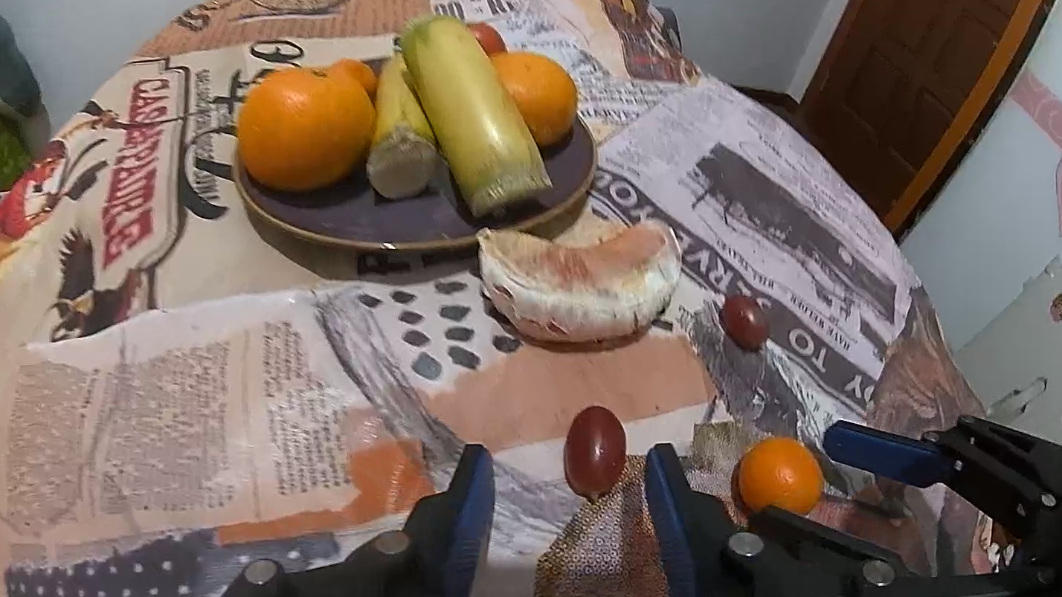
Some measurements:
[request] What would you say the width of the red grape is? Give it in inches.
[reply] 0.8
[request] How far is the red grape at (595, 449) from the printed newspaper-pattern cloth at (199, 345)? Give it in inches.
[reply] 6.1
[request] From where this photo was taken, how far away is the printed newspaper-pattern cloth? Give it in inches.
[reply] 5.3
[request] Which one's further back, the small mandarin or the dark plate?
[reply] dark plate
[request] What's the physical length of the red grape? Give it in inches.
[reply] 1.1
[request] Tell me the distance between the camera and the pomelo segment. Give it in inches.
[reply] 6.6
